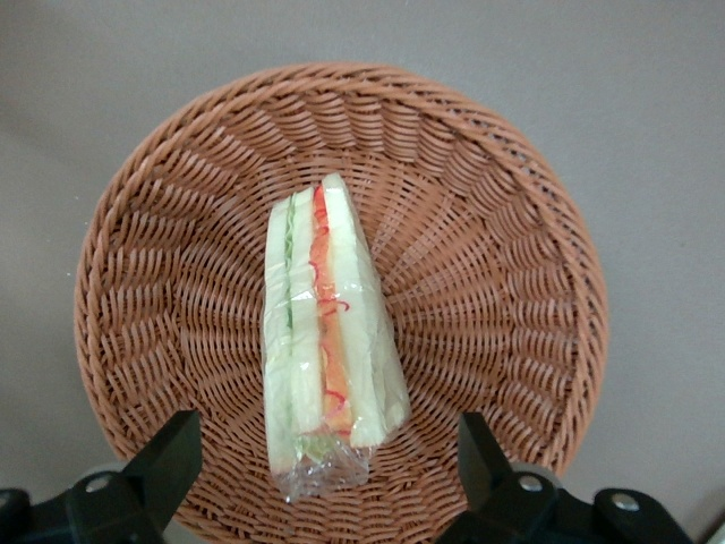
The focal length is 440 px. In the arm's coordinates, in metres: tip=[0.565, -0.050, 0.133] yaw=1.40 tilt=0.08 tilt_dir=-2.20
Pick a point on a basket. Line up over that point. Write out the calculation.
Basket: at (486, 226)
Where the gripper would land: (335, 409)
Error right in the image ~ 0.079 m
Error up in the image ~ 0.068 m
Image right, in the arm's axes = (cos(yaw), sin(yaw)) = (cos(1.40), sin(1.40)) = (0.170, 0.985)
Image up, in the arm's axes = (-sin(yaw), cos(yaw)) = (-0.985, 0.170)
Move = error right * image right + error up * image up = 0.079 * (0.170, 0.985) + 0.068 * (-0.985, 0.170) = (-0.054, 0.089) m
New position = tip + move = (0.565, -0.050) + (-0.054, 0.089) = (0.511, 0.039) m
Length of the move = sqrt((-0.054)**2 + 0.089**2) = 0.104 m
Lined up already (within 0.02 m)? 0.104 >= 0.02, so no
